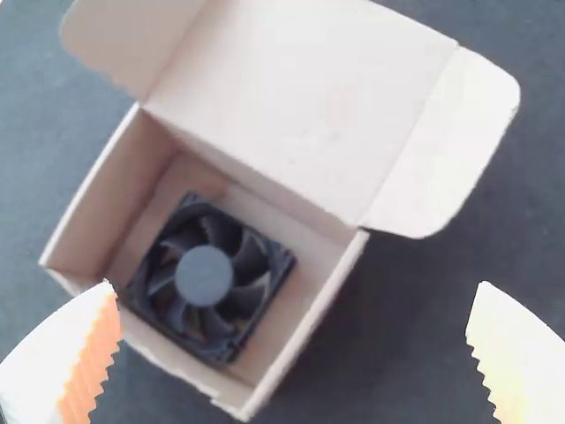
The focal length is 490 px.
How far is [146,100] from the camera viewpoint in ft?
0.98

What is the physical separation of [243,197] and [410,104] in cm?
15.9

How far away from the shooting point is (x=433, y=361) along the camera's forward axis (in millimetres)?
333

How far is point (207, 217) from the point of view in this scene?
0.35 metres

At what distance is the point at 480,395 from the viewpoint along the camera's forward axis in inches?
12.69

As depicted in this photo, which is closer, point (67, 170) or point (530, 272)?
point (530, 272)

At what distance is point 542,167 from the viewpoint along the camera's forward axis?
13.90 inches

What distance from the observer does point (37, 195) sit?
0.40m

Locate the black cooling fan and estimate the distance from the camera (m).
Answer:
[209, 276], 0.331 m

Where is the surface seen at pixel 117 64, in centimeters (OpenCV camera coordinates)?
(-10.3, -9.5, 26.3)

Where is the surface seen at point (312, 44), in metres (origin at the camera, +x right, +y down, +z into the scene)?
(0.014, -0.108, 0.278)

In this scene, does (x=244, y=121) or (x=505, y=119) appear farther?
(x=244, y=121)

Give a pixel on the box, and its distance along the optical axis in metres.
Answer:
(266, 177), 0.284 metres

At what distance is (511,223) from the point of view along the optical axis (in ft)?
1.14

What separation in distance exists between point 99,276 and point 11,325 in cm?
11.6

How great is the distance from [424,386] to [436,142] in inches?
7.46

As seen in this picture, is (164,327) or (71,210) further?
(164,327)

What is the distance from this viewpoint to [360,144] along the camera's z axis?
27.0cm

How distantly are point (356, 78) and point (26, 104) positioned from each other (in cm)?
35.0
